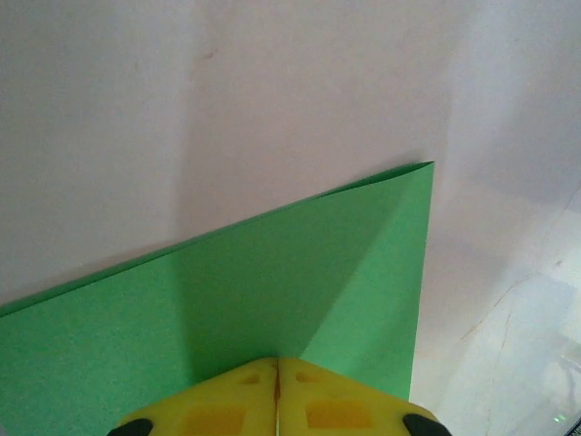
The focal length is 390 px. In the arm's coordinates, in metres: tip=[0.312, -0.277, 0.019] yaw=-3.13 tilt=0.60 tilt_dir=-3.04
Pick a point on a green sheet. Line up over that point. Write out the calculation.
Green sheet: at (251, 313)
Spot straight below the gripper: (275, 374)
Offset right in the picture ≈ -0.006 m
Offset up in the picture ≈ 0.021 m
Picture right, in the arm's axes = (cos(yaw), sin(yaw)) = (cos(-3.13), sin(-3.13)) = (-1.000, -0.012)
Picture up, in the arm's axes = (-sin(yaw), cos(yaw)) = (0.012, -1.000)
Move = offset right * picture right + offset up * picture up = -0.006 * (-1.000, -0.012) + 0.021 * (0.012, -1.000) = (0.006, -0.021) m
New position = tip + move = (0.312, -0.277) + (0.006, -0.021) = (0.318, -0.298) m
Length of the move = sqrt(0.006^2 + (-0.021)^2) = 0.022 m
Lined up already (within 0.02 m)? 0.022 >= 0.02, so no
